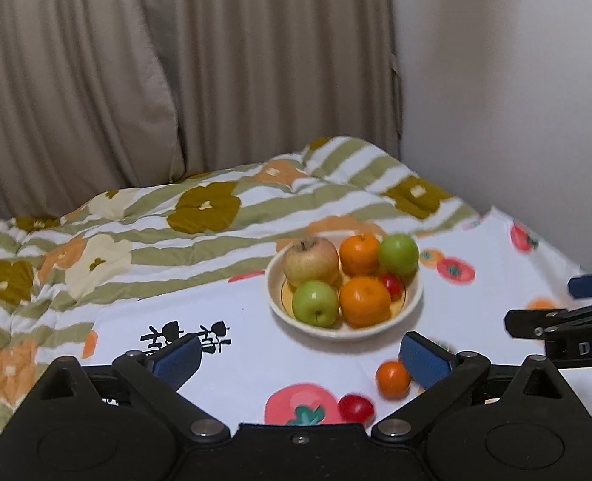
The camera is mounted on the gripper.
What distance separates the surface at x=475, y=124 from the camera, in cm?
97.1
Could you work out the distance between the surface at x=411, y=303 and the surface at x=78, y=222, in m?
1.379
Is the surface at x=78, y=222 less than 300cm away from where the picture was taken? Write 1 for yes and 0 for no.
1
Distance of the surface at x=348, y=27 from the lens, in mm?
1191
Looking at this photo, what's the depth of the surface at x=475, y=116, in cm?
96.0
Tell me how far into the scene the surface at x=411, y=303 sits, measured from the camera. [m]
0.335
